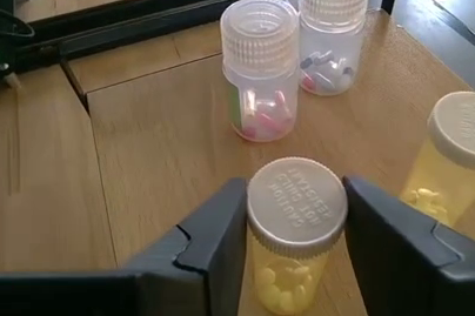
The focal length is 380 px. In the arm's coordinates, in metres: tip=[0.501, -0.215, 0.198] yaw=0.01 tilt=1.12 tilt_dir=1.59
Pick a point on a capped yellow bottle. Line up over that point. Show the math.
Capped yellow bottle: pixel (290, 232)
Spot straight below the gripper: (300, 191)
Offset right in the picture ≈ -0.003 m
Offset up in the picture ≈ -0.018 m
Picture right, in the arm's axes = (cos(yaw), sin(yaw)) = (cos(0.01), sin(0.01)) = (1.000, 0.010)
Picture up, in the arm's axes = (-sin(yaw), cos(yaw)) = (-0.010, 1.000)
Move = offset right × picture right + offset up × picture up = -0.003 × (1.000, 0.010) + (-0.018) × (-0.010, 1.000) = (-0.003, -0.018) m
Target = tip + move = (0.501, -0.215) + (-0.003, -0.018) = (0.498, -0.233) m
Length of the move = √((-0.003)² + (-0.018)²) = 0.018 m
Lined up before moving (within 0.02 m)? 0.018 < 0.02, so yes
